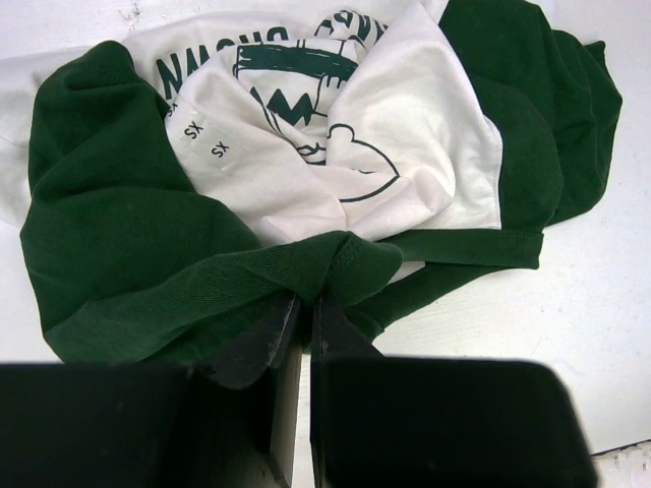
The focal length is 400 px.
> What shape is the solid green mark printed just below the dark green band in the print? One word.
zigzag
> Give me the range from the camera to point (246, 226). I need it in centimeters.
Approximately 23.6 cm
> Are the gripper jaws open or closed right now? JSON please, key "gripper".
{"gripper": "closed"}
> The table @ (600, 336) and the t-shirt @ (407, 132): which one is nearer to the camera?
The t-shirt
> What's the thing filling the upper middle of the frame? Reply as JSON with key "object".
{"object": "crumpled shirt"}
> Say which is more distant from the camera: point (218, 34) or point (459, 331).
Point (459, 331)
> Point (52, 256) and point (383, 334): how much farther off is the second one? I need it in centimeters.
Approximately 10.6 cm
